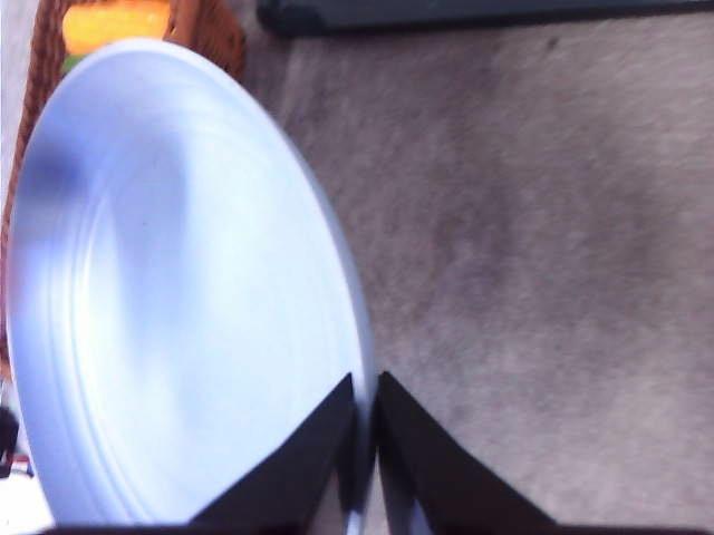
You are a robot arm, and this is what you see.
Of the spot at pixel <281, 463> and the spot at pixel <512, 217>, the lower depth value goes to the spot at pixel <281, 463>.
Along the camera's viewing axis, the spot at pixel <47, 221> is 214 mm out.
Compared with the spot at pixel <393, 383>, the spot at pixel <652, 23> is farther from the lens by 61 mm.
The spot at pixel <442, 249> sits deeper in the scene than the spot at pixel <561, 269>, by 31 mm.
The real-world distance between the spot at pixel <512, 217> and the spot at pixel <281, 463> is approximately 150 mm.
